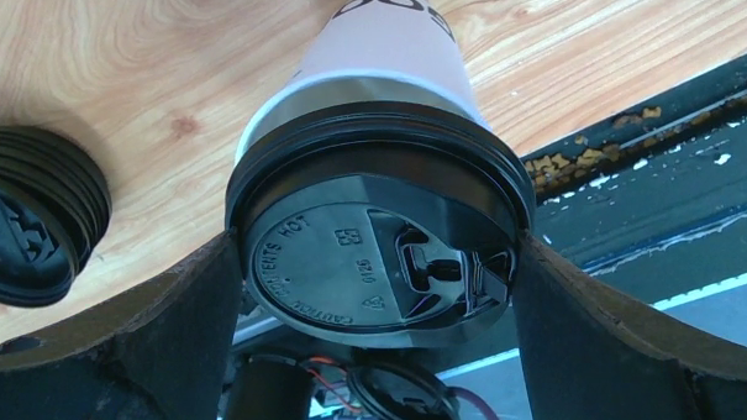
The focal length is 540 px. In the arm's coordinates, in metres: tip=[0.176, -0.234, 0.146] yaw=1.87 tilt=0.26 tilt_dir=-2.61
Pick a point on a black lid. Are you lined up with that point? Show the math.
Black lid: pixel (379, 203)
Where the gripper would land: (378, 243)
Error right in the picture ≈ 0.001 m
Error up in the picture ≈ 0.024 m
Picture right, in the arm's axes = (cos(yaw), sin(yaw)) = (cos(1.87), sin(1.87)) = (-0.295, 0.956)
Picture up, in the arm's axes = (-sin(yaw), cos(yaw)) = (-0.956, -0.295)
Move = error right * picture right + error up * picture up = 0.001 * (-0.295, 0.956) + 0.024 * (-0.956, -0.295) = (-0.023, -0.006) m
New position = tip + move = (0.176, -0.234) + (-0.023, -0.006) = (0.153, -0.240) m
Length of the move = sqrt((-0.023)^2 + (-0.006)^2) = 0.024 m
Lined up (within 0.02 m)? 0.024 >= 0.02, so no
